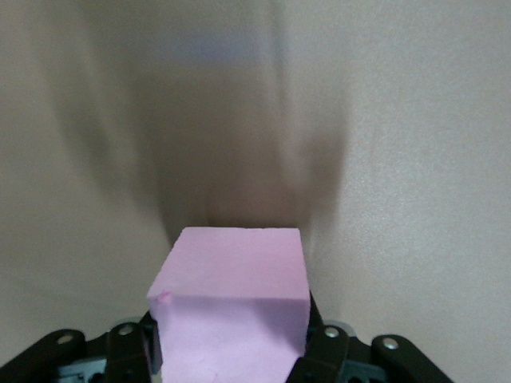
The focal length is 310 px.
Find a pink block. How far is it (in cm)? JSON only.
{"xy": [227, 295], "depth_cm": 11.6}
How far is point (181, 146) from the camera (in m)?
0.159
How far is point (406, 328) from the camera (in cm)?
18.6
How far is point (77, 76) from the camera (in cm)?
15.1
